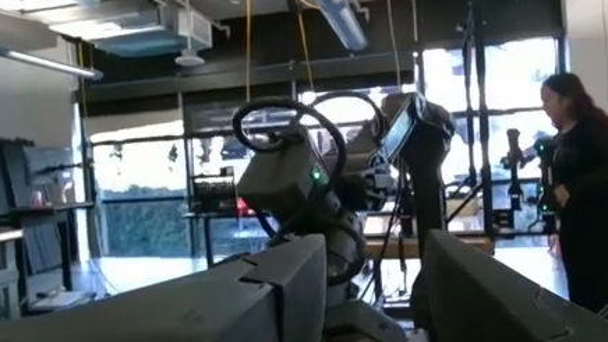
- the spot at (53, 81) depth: 4.6 m.
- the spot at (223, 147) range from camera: 4.6 m.
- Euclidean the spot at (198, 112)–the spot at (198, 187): 0.9 m.
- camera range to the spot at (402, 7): 4.4 m.
